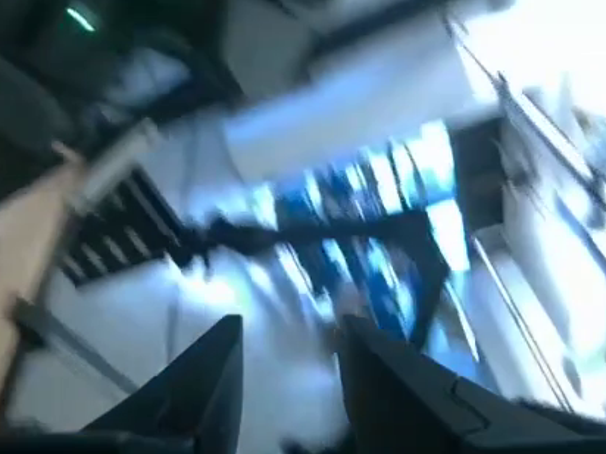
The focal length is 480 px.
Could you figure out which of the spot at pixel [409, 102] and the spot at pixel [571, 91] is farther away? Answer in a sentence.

Of the spot at pixel [409, 102] and the spot at pixel [571, 91], the more remote from the camera is the spot at pixel [409, 102].

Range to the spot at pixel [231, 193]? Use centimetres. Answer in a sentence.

Relative to the camera, the spot at pixel [231, 193] sits at a depth of 460 cm.

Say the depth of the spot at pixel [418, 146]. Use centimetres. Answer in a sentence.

From the viewpoint of this photo, the spot at pixel [418, 146] is 488 cm away.

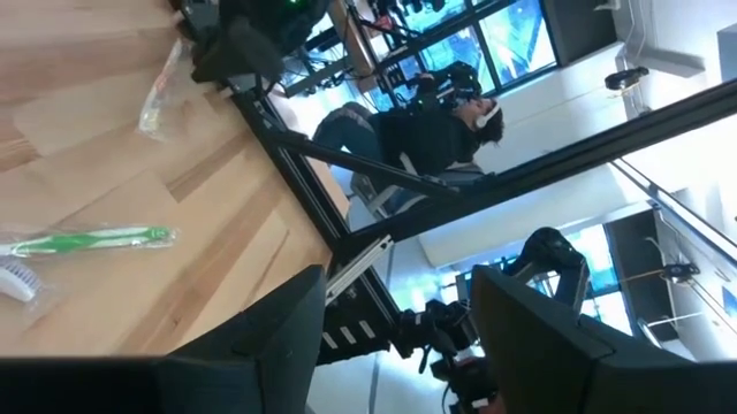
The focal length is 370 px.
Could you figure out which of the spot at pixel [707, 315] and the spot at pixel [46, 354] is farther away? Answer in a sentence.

Of the spot at pixel [707, 315] and the spot at pixel [46, 354], the more remote from the camera is the spot at pixel [707, 315].

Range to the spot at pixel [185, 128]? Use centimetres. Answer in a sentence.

Relative to the camera, the spot at pixel [185, 128] sits at a depth of 43 cm.

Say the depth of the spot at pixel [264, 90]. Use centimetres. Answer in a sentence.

From the viewpoint of this photo, the spot at pixel [264, 90] is 57 cm away.

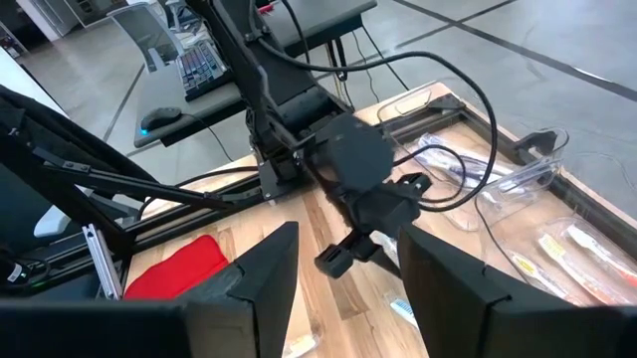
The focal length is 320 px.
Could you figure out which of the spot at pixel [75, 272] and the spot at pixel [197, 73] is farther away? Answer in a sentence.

Of the spot at pixel [75, 272] and the spot at pixel [197, 73], the more remote from the camera is the spot at pixel [197, 73].

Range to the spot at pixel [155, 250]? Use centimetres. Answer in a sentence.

Relative to the camera, the spot at pixel [155, 250] sits at a depth of 64 cm.

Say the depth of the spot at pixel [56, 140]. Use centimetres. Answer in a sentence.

From the viewpoint of this photo, the spot at pixel [56, 140] is 106 cm away.

